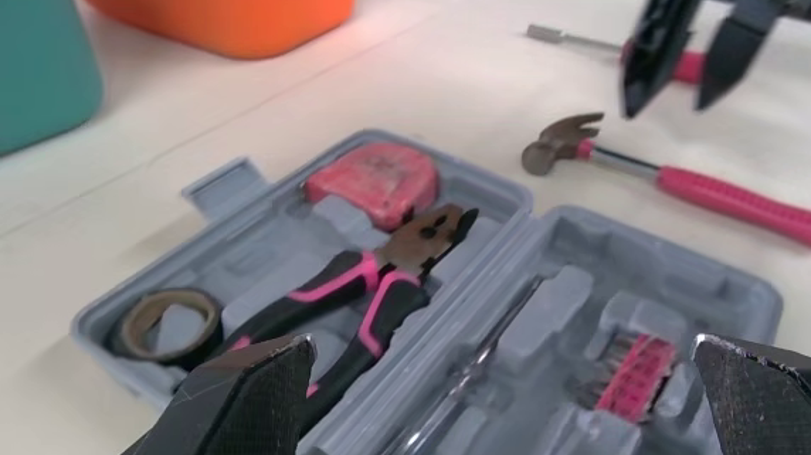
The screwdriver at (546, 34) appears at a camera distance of 49 cm.
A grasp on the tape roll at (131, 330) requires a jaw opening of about 4 cm.
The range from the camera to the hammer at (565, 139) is 36 cm.
